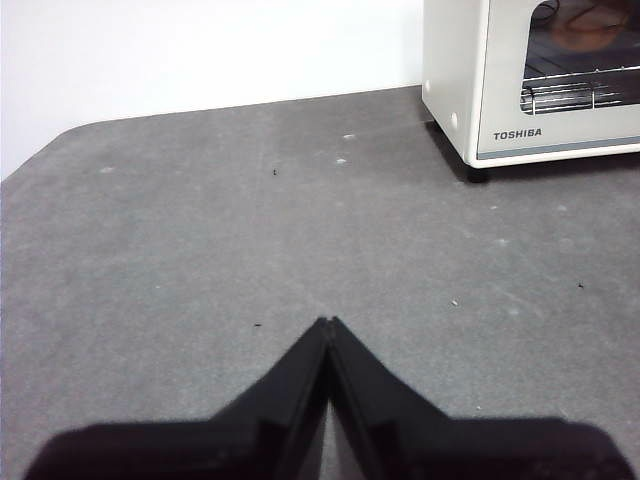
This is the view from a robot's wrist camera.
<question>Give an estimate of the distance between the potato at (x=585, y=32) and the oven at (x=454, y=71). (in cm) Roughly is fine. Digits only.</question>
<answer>11</answer>
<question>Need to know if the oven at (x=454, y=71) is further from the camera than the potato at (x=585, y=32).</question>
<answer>Yes</answer>
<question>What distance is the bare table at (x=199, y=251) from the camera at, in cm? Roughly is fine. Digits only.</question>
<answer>38</answer>
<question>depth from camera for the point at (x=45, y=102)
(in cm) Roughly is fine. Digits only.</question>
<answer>70</answer>
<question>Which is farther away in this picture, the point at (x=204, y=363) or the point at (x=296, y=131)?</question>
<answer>point at (x=296, y=131)</answer>
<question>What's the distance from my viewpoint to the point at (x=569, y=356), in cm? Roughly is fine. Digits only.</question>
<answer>26</answer>
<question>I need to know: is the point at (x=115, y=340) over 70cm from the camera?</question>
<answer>No</answer>
